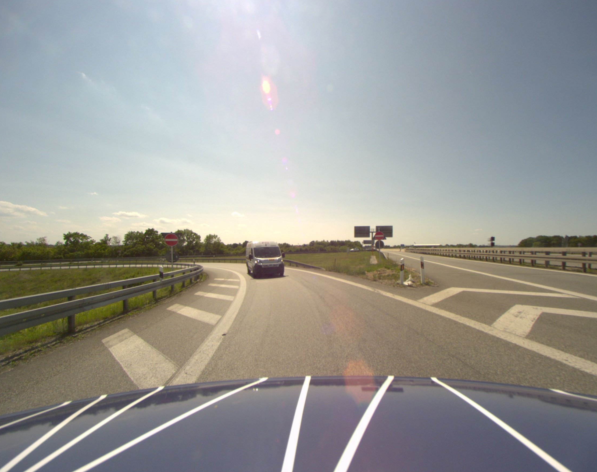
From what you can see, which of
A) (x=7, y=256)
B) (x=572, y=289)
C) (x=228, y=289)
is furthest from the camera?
(x=7, y=256)

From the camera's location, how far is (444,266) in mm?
16696

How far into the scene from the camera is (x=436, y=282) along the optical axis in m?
9.87

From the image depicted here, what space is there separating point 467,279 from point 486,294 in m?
3.33

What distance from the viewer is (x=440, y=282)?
32.3ft

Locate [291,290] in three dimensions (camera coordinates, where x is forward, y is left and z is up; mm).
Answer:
(10638, 277, -2391)

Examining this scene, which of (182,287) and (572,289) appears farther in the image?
(182,287)

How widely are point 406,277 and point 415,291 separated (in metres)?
2.53

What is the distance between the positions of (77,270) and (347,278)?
58522mm

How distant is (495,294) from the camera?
721 centimetres

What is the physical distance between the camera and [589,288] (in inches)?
295

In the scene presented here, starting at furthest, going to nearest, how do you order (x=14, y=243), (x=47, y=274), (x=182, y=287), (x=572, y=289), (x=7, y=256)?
1. (x=14, y=243)
2. (x=7, y=256)
3. (x=47, y=274)
4. (x=182, y=287)
5. (x=572, y=289)

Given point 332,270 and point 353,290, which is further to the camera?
point 332,270

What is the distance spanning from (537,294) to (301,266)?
65.6ft

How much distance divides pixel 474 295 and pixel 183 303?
993 centimetres

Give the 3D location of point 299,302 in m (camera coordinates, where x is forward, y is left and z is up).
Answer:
(7.71, -0.03, -2.15)

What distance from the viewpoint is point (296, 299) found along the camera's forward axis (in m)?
8.41

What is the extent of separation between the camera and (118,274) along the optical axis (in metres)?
41.4

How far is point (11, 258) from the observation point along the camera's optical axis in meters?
71.4

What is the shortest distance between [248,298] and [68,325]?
194 inches

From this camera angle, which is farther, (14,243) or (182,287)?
(14,243)

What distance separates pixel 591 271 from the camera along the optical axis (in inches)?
482

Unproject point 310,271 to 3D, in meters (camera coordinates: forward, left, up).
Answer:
(18.95, -0.97, -2.82)
